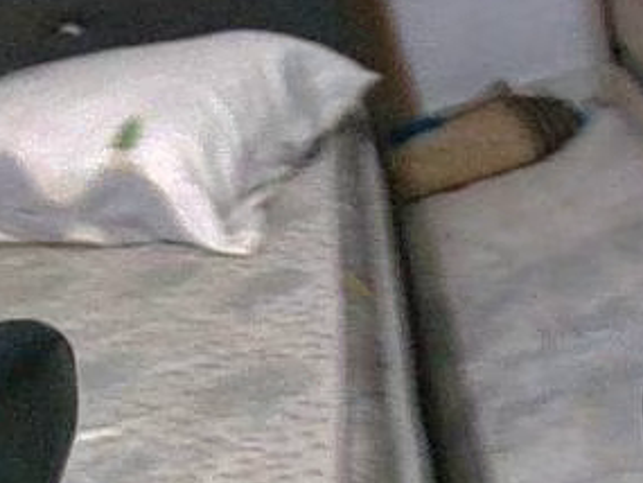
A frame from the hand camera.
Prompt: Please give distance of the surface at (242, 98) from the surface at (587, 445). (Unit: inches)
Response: 21.2 inches

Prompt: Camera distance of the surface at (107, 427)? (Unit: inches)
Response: 28.7 inches

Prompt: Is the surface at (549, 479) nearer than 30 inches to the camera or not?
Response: No

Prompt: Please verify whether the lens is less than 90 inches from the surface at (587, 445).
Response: Yes

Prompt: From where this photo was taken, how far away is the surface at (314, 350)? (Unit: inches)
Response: 29.5 inches

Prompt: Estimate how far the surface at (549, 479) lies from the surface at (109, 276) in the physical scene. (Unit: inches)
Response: 20.5 inches

